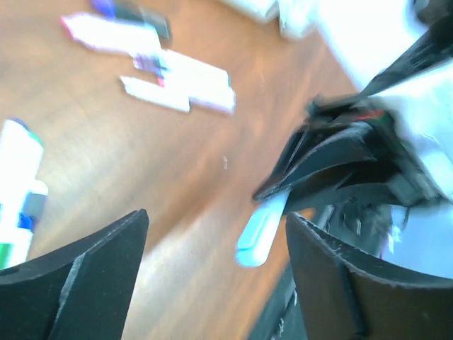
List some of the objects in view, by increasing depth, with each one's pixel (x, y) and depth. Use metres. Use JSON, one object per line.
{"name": "white marker", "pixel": [253, 246], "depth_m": 0.196}
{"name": "white marker", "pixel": [21, 152], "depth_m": 0.244}
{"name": "white marker", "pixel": [97, 32], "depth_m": 0.301}
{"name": "white marker", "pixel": [170, 97], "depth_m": 0.341}
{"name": "white marker", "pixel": [297, 19], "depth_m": 0.466}

